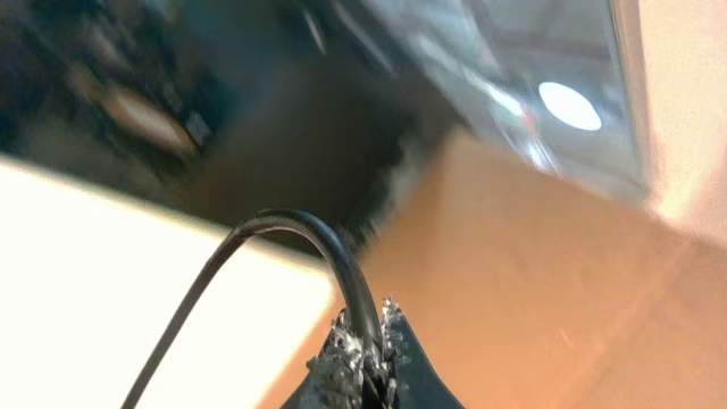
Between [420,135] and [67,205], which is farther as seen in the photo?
[420,135]

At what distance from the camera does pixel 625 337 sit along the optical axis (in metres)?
0.470

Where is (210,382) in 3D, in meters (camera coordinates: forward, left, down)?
(0.687, 0.281, 0.337)

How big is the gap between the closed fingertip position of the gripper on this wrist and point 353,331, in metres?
0.021

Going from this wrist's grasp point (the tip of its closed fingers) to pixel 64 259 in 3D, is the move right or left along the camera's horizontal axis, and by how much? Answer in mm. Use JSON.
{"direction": "left", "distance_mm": 368}

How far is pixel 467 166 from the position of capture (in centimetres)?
67.4

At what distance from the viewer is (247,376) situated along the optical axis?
735mm

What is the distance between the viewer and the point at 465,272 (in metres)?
0.618

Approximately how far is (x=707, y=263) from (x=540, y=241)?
190 mm

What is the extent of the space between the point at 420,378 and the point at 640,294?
1.828ft

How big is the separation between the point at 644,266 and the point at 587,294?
79 mm

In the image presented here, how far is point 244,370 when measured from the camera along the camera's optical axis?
0.727m

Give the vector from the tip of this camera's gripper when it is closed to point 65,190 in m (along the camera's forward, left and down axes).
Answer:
(0.333, 0.346, -0.050)

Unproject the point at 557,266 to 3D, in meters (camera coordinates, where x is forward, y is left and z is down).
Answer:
(0.543, -0.292, 0.094)

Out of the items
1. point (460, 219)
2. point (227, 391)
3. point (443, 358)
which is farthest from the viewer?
point (227, 391)

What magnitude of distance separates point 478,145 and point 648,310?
353 mm

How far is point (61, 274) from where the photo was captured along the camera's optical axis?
1.505 feet

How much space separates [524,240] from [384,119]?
39.0cm

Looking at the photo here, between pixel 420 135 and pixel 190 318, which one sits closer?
pixel 190 318

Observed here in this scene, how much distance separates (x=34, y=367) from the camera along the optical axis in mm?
490

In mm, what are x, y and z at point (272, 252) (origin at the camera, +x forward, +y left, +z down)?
(638, 152, 86)

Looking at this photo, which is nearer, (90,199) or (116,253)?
(90,199)

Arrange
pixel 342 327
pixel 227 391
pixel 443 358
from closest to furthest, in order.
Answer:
pixel 342 327, pixel 443 358, pixel 227 391

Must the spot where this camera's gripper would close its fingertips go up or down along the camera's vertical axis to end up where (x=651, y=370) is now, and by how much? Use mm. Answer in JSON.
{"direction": "down", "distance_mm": 170}

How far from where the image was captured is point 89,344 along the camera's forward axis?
51.9 centimetres

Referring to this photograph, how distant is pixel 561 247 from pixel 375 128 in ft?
1.430

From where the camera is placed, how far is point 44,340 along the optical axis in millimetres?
482
